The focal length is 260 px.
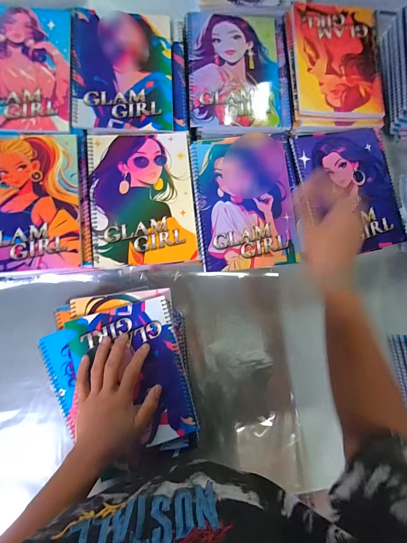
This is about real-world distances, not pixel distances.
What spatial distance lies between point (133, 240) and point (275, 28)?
43.2cm

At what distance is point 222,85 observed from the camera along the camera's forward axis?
41.8 centimetres

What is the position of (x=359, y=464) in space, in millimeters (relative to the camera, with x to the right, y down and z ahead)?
(151, 186, 254)

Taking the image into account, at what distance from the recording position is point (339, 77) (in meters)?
0.430

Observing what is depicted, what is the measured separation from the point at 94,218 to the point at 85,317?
14.3cm

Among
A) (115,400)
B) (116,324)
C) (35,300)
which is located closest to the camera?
(115,400)

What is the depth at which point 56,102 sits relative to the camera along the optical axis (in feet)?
1.262

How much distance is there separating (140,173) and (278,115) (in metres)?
0.241

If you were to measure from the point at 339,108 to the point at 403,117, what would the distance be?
134mm

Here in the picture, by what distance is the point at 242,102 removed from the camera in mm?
420

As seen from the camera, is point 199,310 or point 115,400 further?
point 199,310

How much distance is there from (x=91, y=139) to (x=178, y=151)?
0.129 metres

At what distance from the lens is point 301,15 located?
440mm

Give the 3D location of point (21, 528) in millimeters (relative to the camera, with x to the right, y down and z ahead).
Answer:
(-196, 278, 283)

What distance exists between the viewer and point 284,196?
16.00 inches

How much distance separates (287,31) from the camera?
1.445 feet

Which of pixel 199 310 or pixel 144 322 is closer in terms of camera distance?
pixel 144 322

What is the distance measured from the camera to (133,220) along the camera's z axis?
379 mm

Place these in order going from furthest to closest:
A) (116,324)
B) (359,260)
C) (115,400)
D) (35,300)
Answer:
(359,260) → (35,300) → (116,324) → (115,400)

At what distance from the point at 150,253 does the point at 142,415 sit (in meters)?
0.219

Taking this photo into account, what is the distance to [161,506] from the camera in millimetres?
242

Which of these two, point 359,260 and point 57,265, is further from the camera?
point 359,260

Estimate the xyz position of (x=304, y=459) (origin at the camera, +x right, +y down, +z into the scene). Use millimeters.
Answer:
(161, 300, 420)
